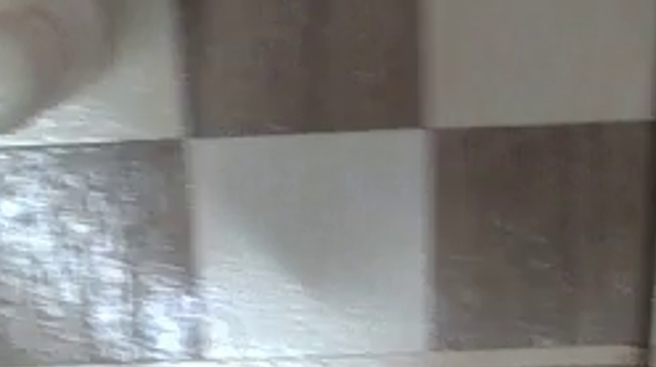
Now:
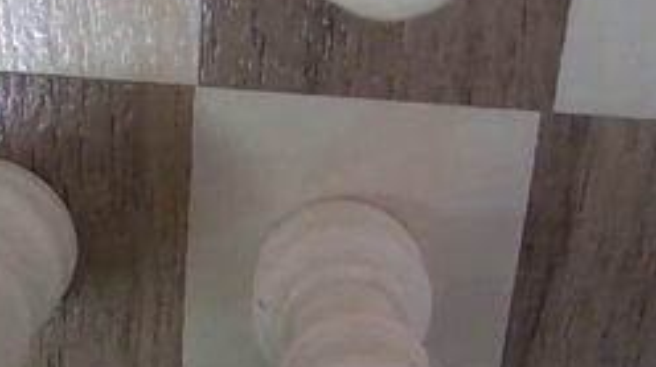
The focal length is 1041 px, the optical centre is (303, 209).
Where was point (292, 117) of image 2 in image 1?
out of view
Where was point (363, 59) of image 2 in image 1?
out of view
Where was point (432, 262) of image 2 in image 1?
[109, 12]
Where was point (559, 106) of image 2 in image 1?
out of view
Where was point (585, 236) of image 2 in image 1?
out of view
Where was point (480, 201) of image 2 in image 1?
out of view
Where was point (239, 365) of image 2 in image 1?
out of view
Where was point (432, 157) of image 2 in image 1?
out of view
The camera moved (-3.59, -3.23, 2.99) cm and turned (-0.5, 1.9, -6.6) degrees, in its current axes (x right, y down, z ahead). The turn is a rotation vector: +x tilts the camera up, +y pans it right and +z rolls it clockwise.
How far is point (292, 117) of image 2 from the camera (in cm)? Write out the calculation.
In image 1: out of view, so can't triangulate
Estimated depth ≈ 8.9 cm
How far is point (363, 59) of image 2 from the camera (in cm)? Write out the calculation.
In image 1: out of view, so can't triangulate
Estimated depth ≈ 8.7 cm
